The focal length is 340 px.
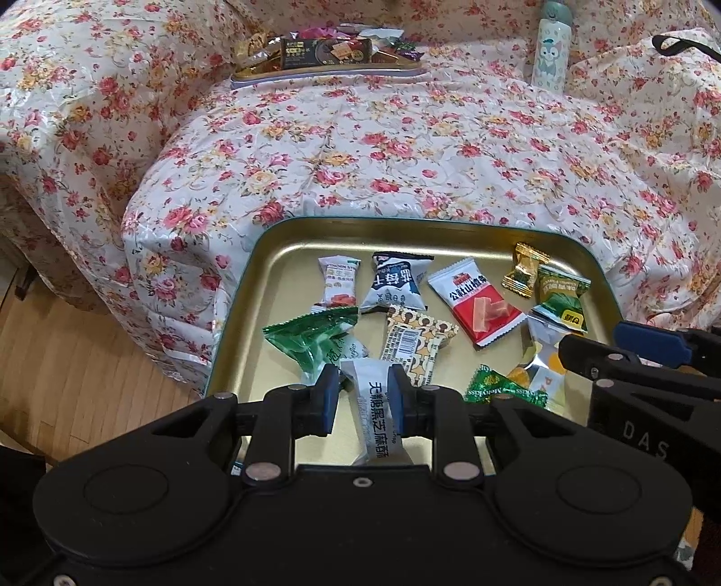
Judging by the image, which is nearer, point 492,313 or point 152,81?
point 492,313

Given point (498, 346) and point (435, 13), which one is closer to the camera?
point (498, 346)

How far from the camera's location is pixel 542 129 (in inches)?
15.09

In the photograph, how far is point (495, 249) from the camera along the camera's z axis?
0.976 feet

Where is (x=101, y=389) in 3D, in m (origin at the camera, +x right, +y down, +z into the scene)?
(-0.803, 0.291, 0.763)

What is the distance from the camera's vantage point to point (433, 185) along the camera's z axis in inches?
12.32

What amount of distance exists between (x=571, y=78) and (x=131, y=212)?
0.76 m

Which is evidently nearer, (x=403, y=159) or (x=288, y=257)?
(x=288, y=257)

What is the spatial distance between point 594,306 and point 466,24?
23.13 inches

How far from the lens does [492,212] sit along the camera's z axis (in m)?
0.29

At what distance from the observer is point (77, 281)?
454 mm

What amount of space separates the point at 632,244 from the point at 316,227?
33.6 centimetres

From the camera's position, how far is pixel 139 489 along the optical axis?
46 millimetres

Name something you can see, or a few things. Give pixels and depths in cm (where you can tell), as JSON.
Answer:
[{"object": "white cartoon-print bottle", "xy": [550, 50], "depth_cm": 41.6}, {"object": "gold metal tray", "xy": [289, 239], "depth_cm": 30.1}, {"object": "black strap", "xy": [685, 45]}]

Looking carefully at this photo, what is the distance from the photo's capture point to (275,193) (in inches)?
11.94

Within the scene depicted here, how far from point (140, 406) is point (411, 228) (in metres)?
0.89

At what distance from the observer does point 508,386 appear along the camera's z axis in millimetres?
209

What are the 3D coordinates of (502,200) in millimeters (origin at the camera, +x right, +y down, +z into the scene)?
(135, -92, 301)
